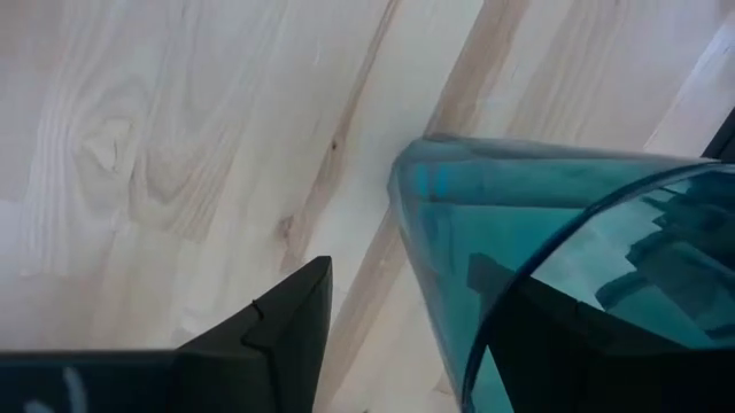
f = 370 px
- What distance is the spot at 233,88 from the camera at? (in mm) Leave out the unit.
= 197
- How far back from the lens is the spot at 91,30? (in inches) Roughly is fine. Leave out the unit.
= 7
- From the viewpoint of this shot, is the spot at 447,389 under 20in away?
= Yes.
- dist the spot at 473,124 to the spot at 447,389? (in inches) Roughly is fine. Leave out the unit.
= 8
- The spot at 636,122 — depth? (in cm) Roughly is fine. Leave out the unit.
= 24
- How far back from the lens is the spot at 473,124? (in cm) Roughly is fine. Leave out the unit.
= 22
